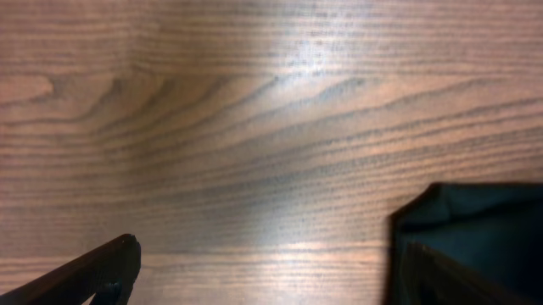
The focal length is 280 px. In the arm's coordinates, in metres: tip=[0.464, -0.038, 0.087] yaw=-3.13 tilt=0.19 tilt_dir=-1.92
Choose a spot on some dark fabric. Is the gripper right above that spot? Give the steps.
Dark fabric: at (473, 220)
Where the gripper would land: (261, 165)
Error right in the picture ≈ 0.159 m
Error up in the picture ≈ -0.045 m
Picture right, in the arm's axes = (cos(yaw), sin(yaw)) = (cos(-3.13), sin(-3.13)) = (-1.000, -0.012)
Picture up, in the arm's axes = (-sin(yaw), cos(yaw)) = (0.012, -1.000)
Move = error right * picture right + error up * picture up = 0.159 * (-1.000, -0.012) + (-0.045) * (0.012, -1.000) = (-0.160, 0.043) m
Target = tip + move = (0.464, -0.038) + (-0.160, 0.043) = (0.304, 0.005) m
Length of the move = sqrt((-0.160)^2 + 0.043^2) = 0.166 m
Lined up (within 0.02 m)? 0.166 >= 0.02, so no
